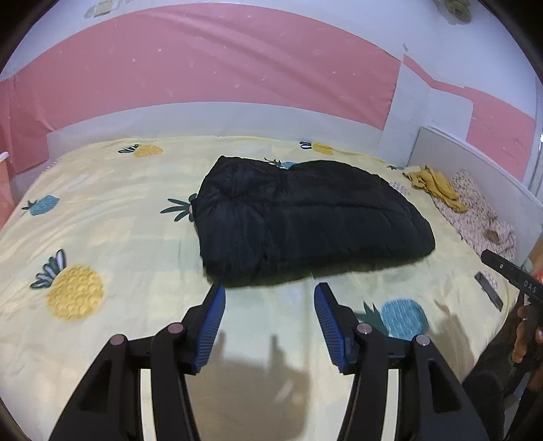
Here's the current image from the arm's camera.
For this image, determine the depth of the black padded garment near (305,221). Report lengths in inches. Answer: 11.1 inches
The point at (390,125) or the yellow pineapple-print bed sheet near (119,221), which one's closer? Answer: the yellow pineapple-print bed sheet near (119,221)
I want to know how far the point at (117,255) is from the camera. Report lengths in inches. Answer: 11.1 inches
